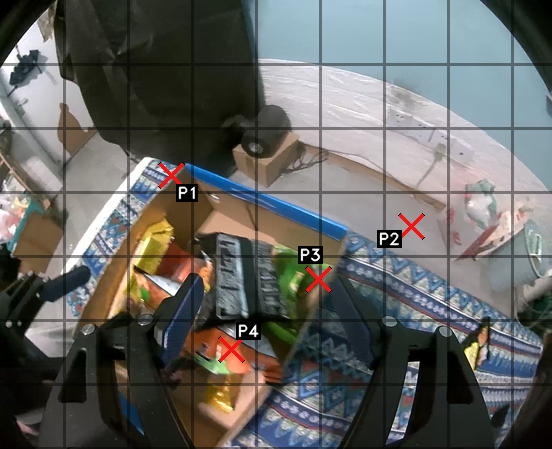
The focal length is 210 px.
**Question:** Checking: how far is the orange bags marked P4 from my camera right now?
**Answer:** 6.2 in

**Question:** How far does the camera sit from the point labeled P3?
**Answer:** 10.7 in

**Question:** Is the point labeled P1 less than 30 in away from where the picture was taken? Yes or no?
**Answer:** yes

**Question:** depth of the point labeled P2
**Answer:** 26.8 in

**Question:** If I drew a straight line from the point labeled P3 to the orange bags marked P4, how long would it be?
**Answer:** 6.1 in

